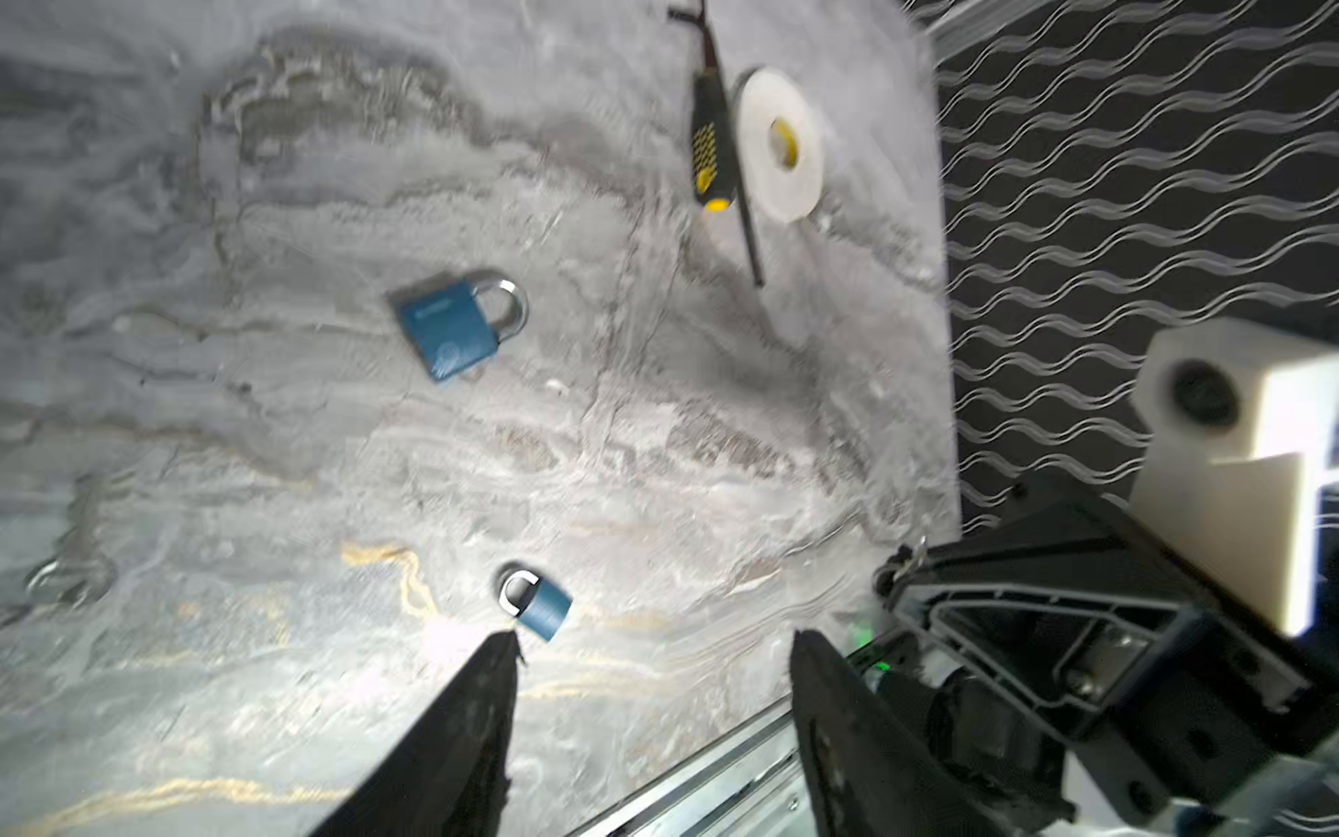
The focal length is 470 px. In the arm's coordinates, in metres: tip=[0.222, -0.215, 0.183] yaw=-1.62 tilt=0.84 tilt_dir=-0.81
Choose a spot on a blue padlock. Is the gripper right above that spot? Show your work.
Blue padlock: pixel (457, 338)
Spot straight below the gripper: (435, 532)
Error right in the image ≈ 0.003 m
Error up in the image ≈ 0.089 m
Image right, in the arm's axes = (cos(yaw), sin(yaw)) = (cos(-1.62), sin(-1.62)) = (-0.049, -0.999)
Image up, in the arm's axes = (-sin(yaw), cos(yaw)) = (0.999, -0.049)
Move = error right × image right + error up × image up = 0.003 × (-0.049, -0.999) + 0.089 × (0.999, -0.049) = (0.089, -0.007) m
Goal = tip + move = (0.222, -0.215) + (0.089, -0.007) = (0.311, -0.222) m
Length of the move = √(0.089² + (-0.007)²) = 0.089 m
Lined up (within 0.02 m)? 0.089 ≥ 0.02, so no
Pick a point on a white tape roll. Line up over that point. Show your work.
White tape roll: pixel (778, 137)
Spot straight below the gripper: (435, 532)
Error right in the image ≈ 0.268 m
Error up in the image ≈ 0.291 m
Image right, in the arm's axes = (cos(yaw), sin(yaw)) = (cos(-1.62), sin(-1.62)) = (-0.049, -0.999)
Image up, in the arm's axes = (-sin(yaw), cos(yaw)) = (0.999, -0.049)
Move = error right × image right + error up × image up = 0.268 × (-0.049, -0.999) + 0.291 × (0.999, -0.049) = (0.278, -0.282) m
Goal = tip + move = (0.222, -0.215) + (0.278, -0.282) = (0.500, -0.497) m
Length of the move = √(0.278² + (-0.282)²) = 0.396 m
Lined up before moving (within 0.02 m)? 0.396 ≥ 0.02, so no
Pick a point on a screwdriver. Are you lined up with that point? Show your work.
Screwdriver: pixel (718, 178)
Spot straight below the gripper: (435, 532)
Error right in the image ≈ 0.174 m
Error up in the image ≈ 0.218 m
Image right, in the arm's axes = (cos(yaw), sin(yaw)) = (cos(-1.62), sin(-1.62)) = (-0.049, -0.999)
Image up, in the arm's axes = (-sin(yaw), cos(yaw)) = (0.999, -0.049)
Move = error right × image right + error up × image up = 0.174 × (-0.049, -0.999) + 0.218 × (0.999, -0.049) = (0.209, -0.185) m
Goal = tip + move = (0.222, -0.215) + (0.209, -0.185) = (0.431, -0.400) m
Length of the move = √(0.209² + (-0.185)²) = 0.279 m
Lined up (within 0.02 m)? 0.279 ≥ 0.02, so no
